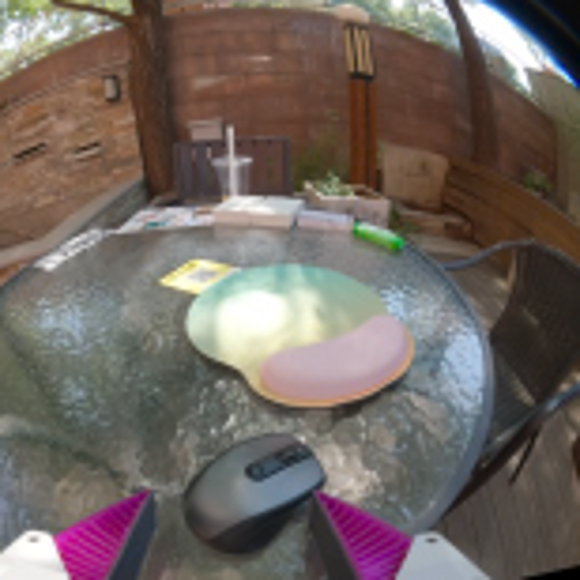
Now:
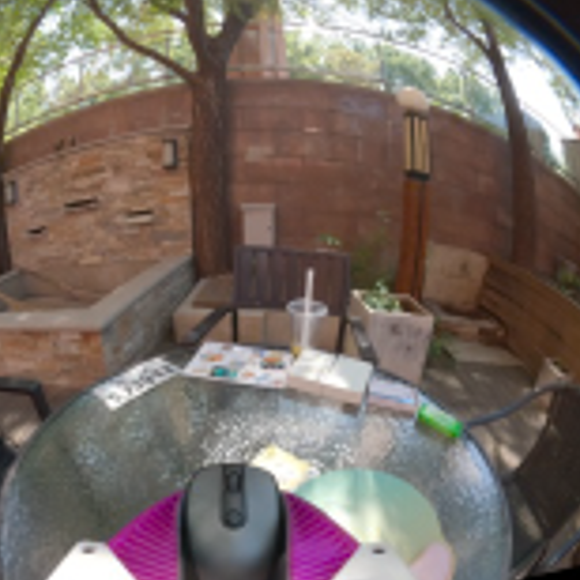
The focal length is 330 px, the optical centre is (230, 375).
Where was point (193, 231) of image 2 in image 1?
[142, 154]
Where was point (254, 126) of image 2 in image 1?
[195, 52]
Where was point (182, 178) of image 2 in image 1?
[126, 107]
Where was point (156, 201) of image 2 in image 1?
[102, 133]
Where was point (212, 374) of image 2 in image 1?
[144, 228]
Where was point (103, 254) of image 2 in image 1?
[56, 193]
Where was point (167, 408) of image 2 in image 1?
[98, 256]
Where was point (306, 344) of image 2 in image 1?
[235, 192]
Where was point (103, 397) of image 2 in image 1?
[39, 265]
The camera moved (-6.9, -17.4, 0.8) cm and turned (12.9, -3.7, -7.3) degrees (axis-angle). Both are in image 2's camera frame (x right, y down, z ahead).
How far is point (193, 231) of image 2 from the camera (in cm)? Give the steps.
In image 1: (142, 154)
Lens distortion: too large to triangulate
Depth ≈ 307.5 cm
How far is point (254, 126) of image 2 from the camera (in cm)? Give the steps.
In image 1: (195, 52)
Lens distortion: too large to triangulate
Depth ≈ 262.6 cm
